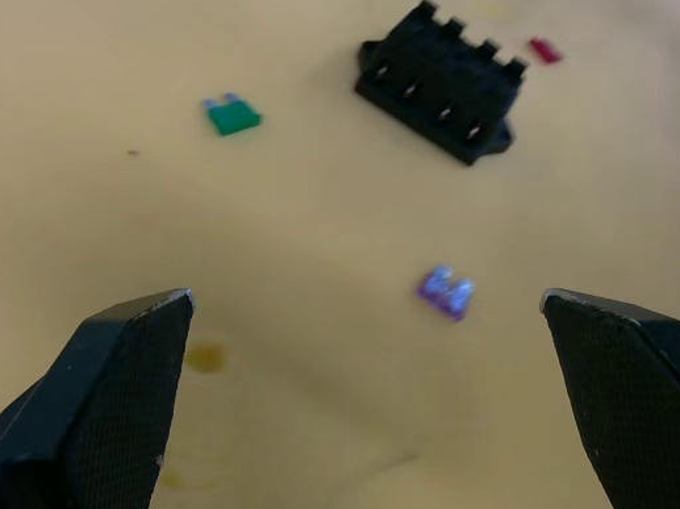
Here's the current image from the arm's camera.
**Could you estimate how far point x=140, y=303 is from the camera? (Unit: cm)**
approx. 9.0 centimeters

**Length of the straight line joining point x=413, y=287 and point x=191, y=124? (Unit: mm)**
approx. 100 millimeters

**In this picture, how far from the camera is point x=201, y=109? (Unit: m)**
approx. 0.195 meters

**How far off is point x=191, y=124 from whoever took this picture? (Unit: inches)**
approx. 7.4 inches

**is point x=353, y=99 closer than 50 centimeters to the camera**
yep

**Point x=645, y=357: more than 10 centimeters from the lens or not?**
nope

